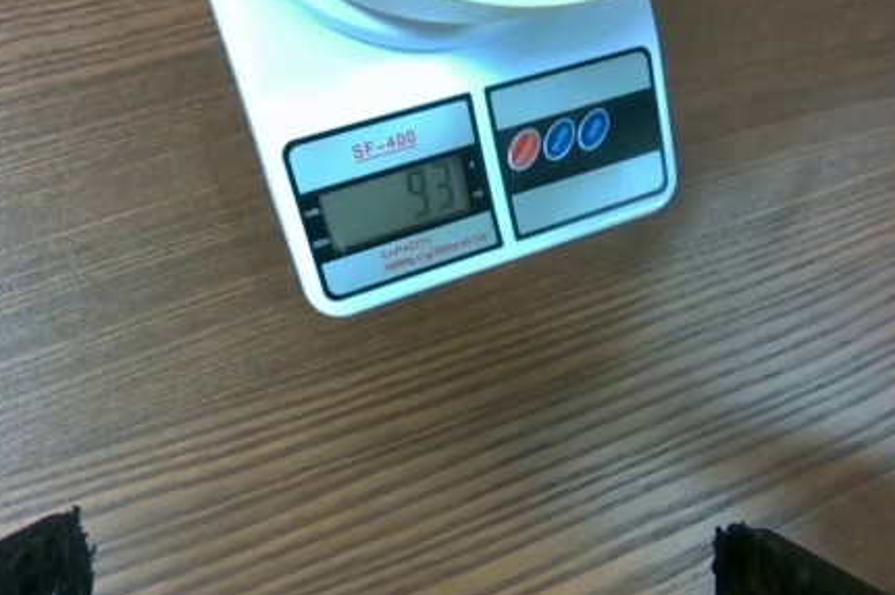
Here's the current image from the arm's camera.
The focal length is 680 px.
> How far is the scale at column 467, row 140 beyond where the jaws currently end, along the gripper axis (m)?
Something like 0.168 metres.
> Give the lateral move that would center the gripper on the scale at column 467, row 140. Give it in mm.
That's 17 millimetres to the right.
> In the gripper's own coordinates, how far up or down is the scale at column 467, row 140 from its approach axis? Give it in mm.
It's 24 millimetres up in the gripper's frame.
